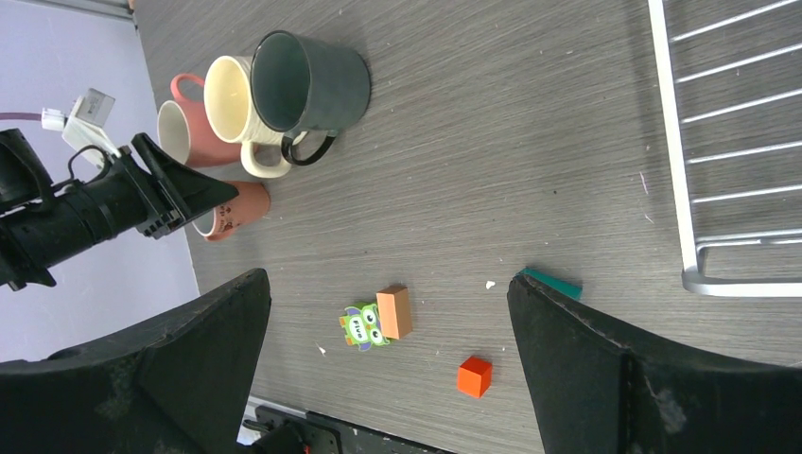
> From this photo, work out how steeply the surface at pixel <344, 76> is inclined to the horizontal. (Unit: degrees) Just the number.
86
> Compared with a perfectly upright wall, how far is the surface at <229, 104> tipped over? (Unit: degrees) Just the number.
37
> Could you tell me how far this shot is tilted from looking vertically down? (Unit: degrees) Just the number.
38
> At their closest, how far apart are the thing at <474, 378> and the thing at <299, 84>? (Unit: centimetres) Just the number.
23.7
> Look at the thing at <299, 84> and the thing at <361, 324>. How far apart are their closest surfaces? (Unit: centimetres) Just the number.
16.5
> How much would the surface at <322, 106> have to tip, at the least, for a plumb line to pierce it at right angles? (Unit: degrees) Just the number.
89
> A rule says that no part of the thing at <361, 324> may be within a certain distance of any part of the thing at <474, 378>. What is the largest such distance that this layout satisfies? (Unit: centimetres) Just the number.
9.3
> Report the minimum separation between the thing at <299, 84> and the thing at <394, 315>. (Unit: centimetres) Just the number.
14.6
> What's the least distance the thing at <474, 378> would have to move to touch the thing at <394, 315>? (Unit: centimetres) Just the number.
7.0
